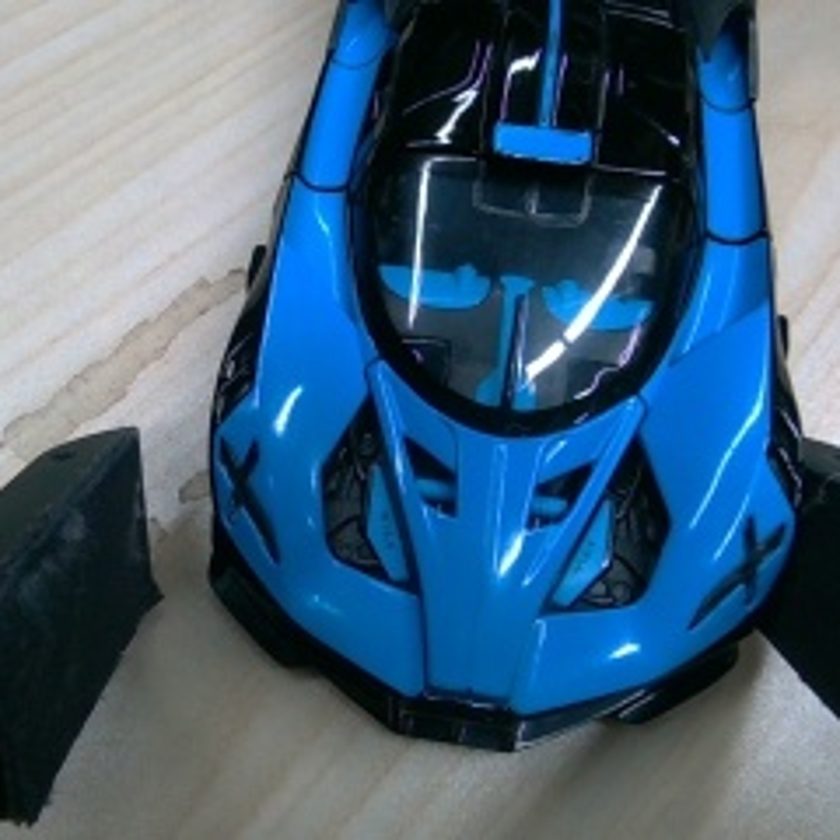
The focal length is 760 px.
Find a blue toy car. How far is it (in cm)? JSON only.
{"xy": [505, 418], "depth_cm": 8.9}
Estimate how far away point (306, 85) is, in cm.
14.4
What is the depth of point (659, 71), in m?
0.089
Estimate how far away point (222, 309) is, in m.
0.124
